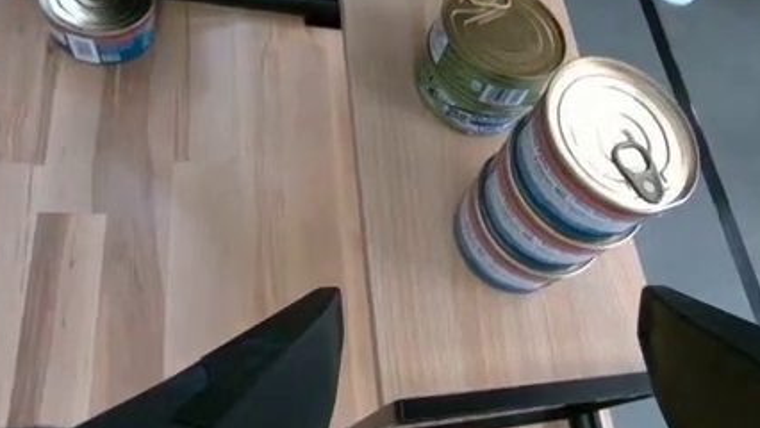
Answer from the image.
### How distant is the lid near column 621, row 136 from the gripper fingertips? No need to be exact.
Estimated at 20 cm.

